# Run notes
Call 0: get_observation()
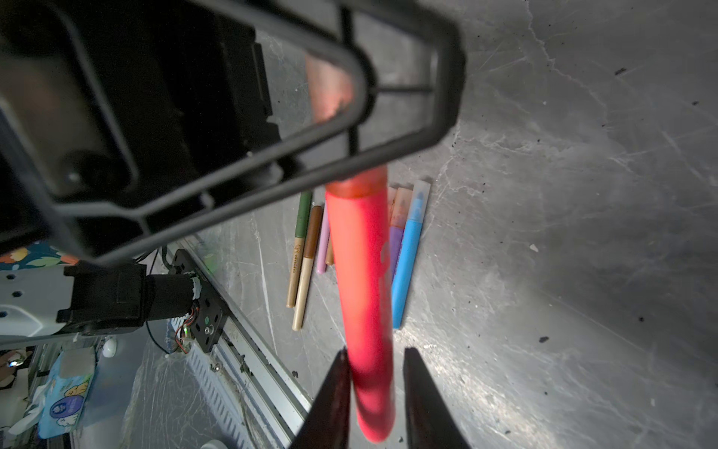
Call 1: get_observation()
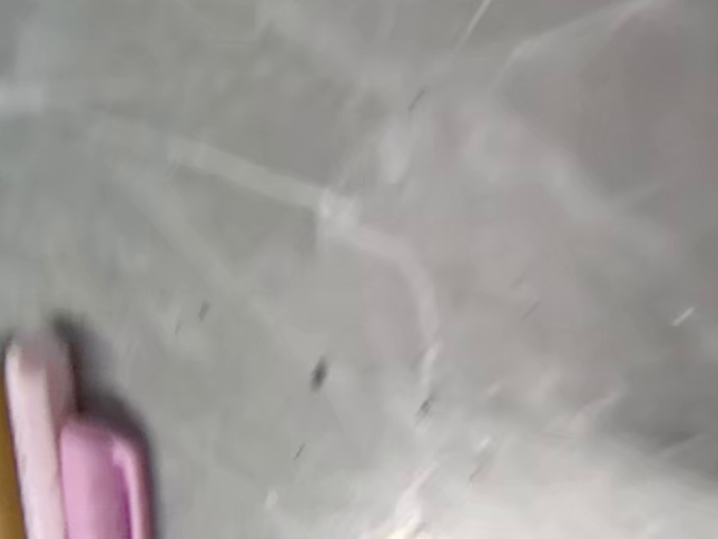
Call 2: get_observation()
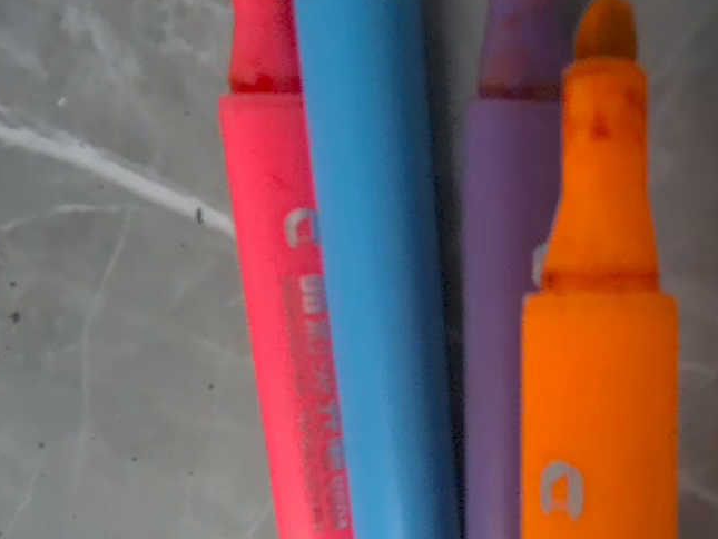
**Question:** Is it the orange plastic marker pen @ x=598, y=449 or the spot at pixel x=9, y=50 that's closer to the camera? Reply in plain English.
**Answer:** Measured from the camera, the closer of the orange plastic marker pen @ x=598, y=449 and the spot at pixel x=9, y=50 is the orange plastic marker pen @ x=598, y=449.

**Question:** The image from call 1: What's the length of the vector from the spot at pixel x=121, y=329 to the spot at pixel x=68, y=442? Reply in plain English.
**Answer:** The vector from the spot at pixel x=121, y=329 to the spot at pixel x=68, y=442 has a length of 0.027 meters.

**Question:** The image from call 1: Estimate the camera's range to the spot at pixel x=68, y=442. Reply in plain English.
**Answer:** The camera is separated from the spot at pixel x=68, y=442 by 0.197 meters.

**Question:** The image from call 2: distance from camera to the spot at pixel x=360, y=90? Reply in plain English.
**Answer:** The spot at pixel x=360, y=90 sits 0.097 meters from the camera.

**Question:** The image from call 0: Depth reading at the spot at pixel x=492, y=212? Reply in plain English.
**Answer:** From the lens, the spot at pixel x=492, y=212 is about 0.209 meters away.

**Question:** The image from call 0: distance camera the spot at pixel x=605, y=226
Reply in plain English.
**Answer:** The spot at pixel x=605, y=226 is at a depth of 0.171 meters.

